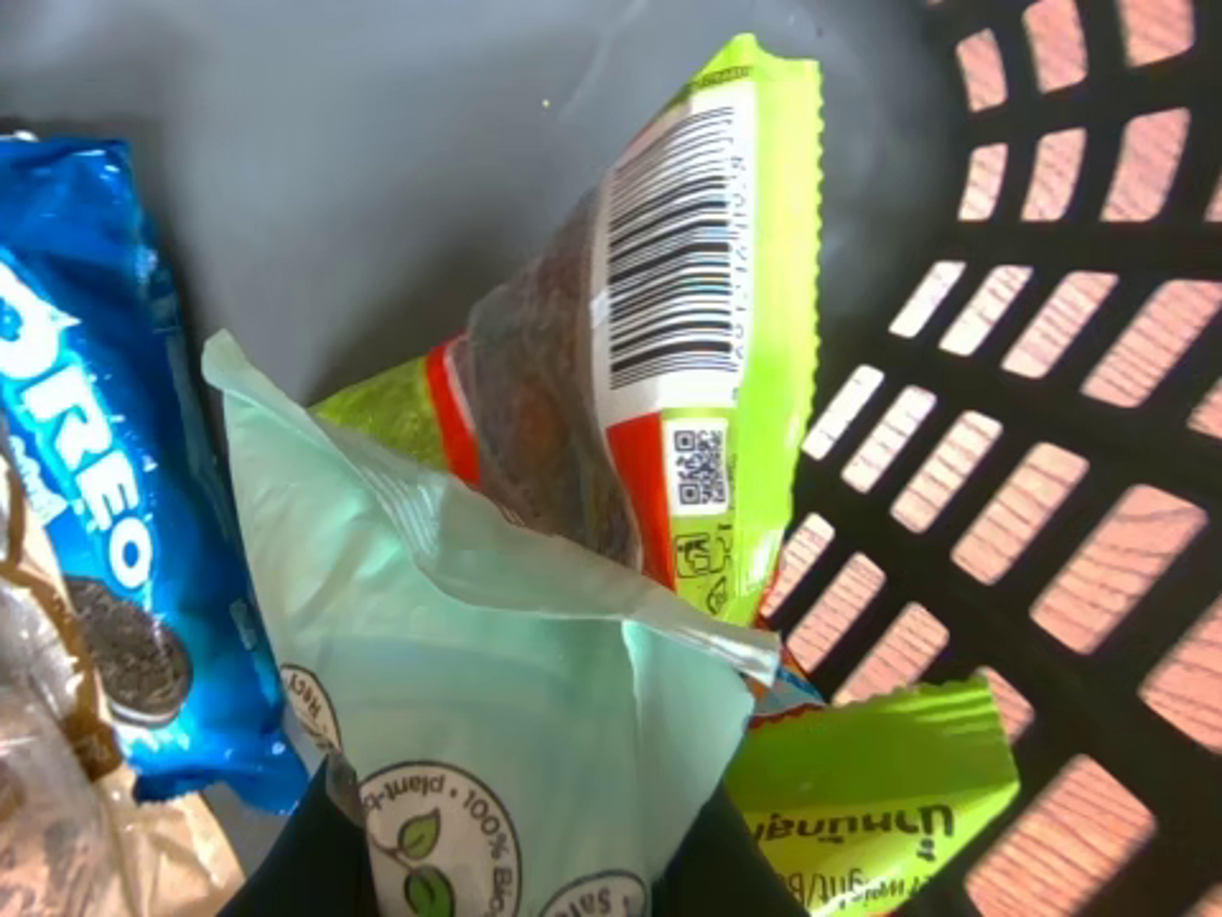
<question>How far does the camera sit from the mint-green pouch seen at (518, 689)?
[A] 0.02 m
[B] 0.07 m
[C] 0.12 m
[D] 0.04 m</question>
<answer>B</answer>
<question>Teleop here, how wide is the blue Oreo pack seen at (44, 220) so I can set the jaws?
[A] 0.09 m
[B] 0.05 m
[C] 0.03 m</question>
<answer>B</answer>
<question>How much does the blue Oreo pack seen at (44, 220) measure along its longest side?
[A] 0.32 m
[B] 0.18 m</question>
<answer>B</answer>
